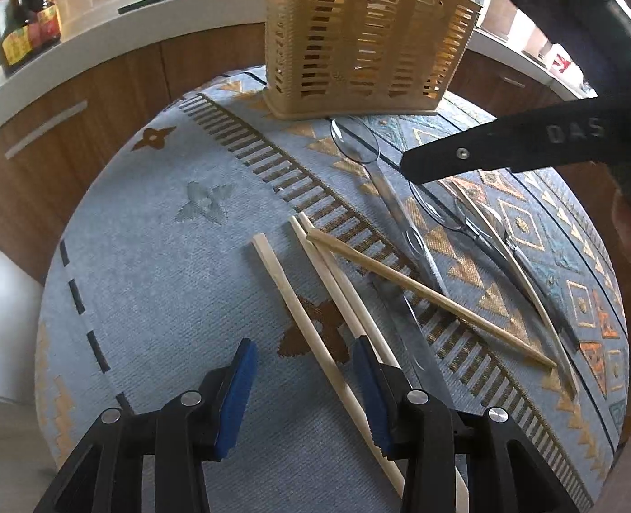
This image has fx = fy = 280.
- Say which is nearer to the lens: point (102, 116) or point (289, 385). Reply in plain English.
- Going with point (289, 385).
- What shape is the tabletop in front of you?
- Round
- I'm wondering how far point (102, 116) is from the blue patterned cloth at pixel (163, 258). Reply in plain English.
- Looks like 27.4 cm.
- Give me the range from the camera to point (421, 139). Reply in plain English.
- It's 22.7 cm away.
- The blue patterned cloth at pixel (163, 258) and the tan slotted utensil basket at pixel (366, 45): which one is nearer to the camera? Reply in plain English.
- The blue patterned cloth is nearer.
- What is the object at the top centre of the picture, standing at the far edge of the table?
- It is a tan plastic basket with slotted sides.
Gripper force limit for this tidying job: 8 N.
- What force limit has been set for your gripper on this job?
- 8 N
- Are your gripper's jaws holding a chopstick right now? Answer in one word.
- No
